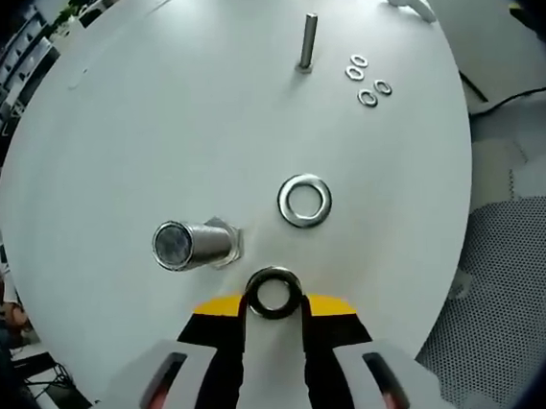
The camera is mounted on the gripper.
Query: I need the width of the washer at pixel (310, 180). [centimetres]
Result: 3.6 cm
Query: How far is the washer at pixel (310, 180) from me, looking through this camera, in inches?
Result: 5.3 in
